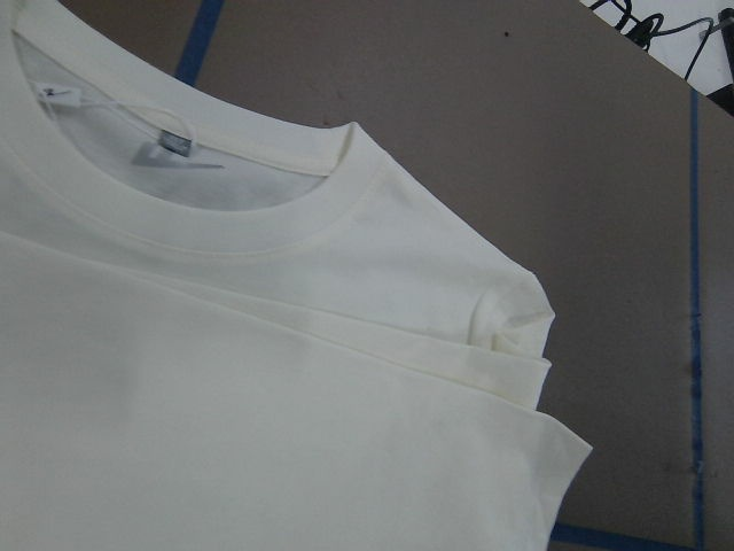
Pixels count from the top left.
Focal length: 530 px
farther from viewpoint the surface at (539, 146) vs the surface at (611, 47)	The surface at (611, 47)
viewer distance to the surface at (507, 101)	0.37 m
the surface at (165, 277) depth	0.24 m
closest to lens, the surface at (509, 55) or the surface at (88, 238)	The surface at (88, 238)
